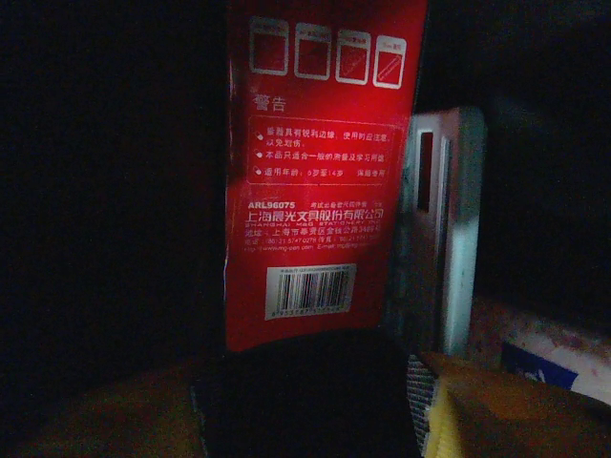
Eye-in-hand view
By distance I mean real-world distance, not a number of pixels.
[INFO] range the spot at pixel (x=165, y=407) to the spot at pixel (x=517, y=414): 0.063 meters
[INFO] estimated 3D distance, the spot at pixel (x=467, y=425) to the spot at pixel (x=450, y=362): 0.022 meters
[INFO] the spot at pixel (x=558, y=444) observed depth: 0.059 meters
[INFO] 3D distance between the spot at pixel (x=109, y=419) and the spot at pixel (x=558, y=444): 0.076 meters
